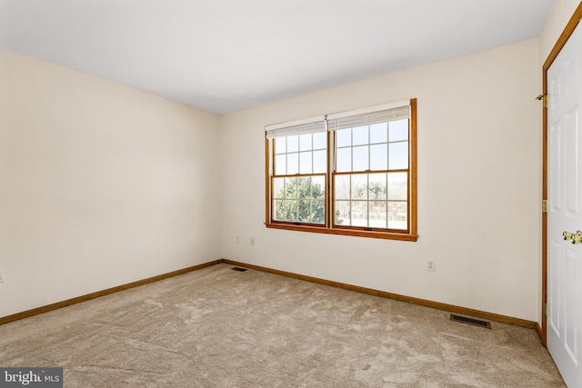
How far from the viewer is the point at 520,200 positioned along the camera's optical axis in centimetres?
259

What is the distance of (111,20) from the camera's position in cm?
224

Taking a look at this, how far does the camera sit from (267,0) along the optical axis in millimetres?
2029

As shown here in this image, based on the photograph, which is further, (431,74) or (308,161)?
(308,161)

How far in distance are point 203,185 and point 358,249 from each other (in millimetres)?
2722

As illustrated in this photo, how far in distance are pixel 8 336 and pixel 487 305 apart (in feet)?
14.4

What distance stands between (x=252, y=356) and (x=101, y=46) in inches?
121

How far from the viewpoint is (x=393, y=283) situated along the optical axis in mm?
3271

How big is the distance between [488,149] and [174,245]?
4.17 meters

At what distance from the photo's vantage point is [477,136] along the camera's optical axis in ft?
9.09

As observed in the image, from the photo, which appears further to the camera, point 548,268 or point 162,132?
point 162,132

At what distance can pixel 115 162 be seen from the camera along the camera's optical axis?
3.54 meters

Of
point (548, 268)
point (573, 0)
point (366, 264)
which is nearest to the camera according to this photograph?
point (573, 0)

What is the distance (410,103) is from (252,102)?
2.30 metres

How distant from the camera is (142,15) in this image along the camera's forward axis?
219cm

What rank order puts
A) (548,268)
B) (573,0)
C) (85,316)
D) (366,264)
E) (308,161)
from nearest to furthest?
1. (573,0)
2. (548,268)
3. (85,316)
4. (366,264)
5. (308,161)

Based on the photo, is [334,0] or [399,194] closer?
[334,0]

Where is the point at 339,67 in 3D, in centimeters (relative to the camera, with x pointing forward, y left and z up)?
(312, -54, 141)

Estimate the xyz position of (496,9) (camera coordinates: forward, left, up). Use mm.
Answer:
(2131, -1565, 1409)

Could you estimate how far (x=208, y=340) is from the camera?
235 centimetres

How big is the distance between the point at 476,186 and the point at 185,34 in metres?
3.09

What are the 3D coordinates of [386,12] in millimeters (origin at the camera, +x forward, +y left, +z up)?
(2170, -746, 1413)

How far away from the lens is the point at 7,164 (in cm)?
268
